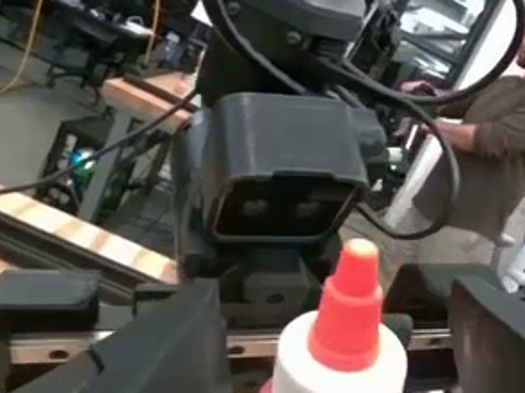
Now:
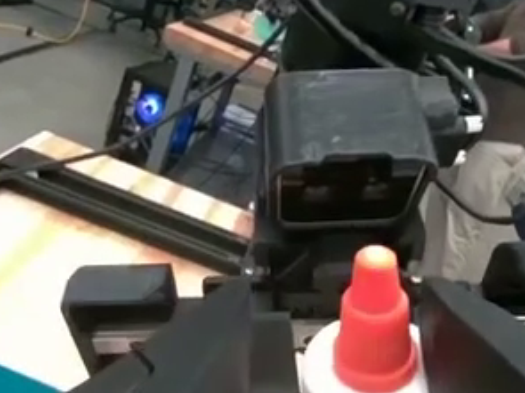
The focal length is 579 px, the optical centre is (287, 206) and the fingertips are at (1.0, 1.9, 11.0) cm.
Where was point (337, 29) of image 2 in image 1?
[253, 56]
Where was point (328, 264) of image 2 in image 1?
[260, 274]
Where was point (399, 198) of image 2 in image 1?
[326, 217]
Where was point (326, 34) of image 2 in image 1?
[243, 61]
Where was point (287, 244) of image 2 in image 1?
[218, 257]
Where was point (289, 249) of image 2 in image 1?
[219, 262]
